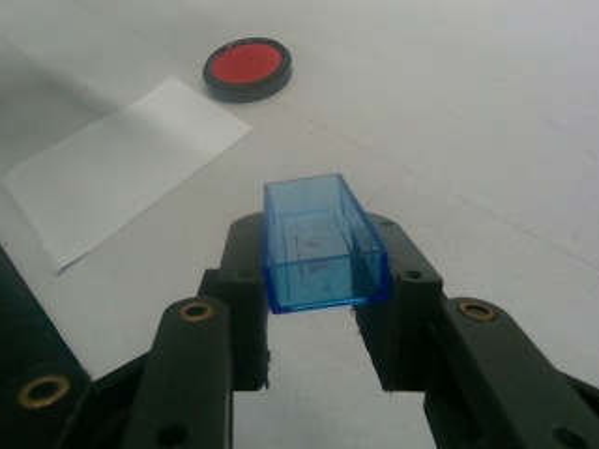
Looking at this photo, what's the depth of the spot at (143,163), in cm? 27.2cm
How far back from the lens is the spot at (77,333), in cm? 20.2cm
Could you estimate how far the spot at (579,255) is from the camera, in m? 0.203m
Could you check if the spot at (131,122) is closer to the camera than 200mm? no
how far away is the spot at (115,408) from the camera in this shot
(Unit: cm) 6.0cm
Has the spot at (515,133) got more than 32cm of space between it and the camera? no
